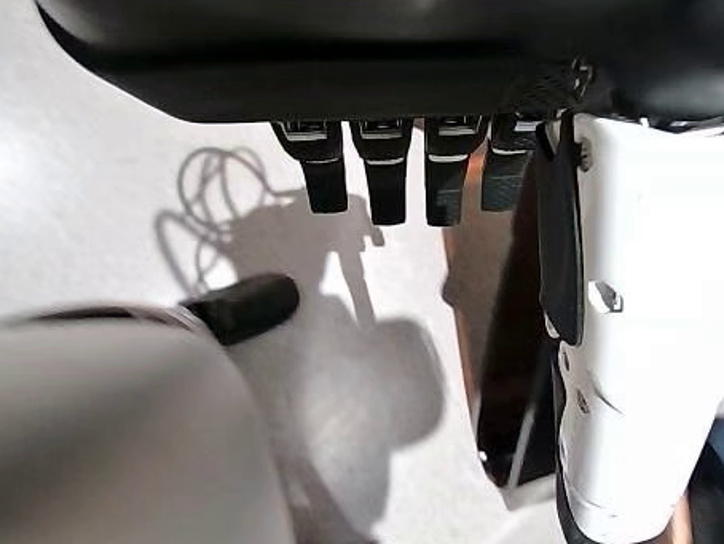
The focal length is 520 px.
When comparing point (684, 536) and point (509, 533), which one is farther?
point (509, 533)

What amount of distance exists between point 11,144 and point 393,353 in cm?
46.9

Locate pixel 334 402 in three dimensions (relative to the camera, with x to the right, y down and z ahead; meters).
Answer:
(-0.032, 0.157, 0.635)

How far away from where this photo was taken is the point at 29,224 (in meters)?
0.56

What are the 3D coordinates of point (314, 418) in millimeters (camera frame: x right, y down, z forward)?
(-54, 174, 628)

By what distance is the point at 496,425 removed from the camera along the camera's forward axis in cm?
69.4

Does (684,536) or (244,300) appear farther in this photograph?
(244,300)

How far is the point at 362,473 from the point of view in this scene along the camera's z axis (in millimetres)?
641

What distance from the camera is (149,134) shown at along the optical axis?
59.4 cm

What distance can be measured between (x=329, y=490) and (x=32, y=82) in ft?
1.81

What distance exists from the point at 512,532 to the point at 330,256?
0.45 meters

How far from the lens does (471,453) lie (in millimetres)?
683

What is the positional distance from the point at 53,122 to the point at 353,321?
0.39 meters

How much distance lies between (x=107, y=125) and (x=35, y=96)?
71mm

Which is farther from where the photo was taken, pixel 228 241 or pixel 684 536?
pixel 228 241

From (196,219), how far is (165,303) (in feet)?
0.33

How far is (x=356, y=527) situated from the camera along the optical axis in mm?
636

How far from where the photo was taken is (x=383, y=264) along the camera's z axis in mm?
660

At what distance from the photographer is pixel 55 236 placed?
1.851 ft

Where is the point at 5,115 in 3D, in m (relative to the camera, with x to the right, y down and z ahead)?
(-0.361, -0.160, 0.559)

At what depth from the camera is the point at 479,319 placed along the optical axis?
0.70 meters
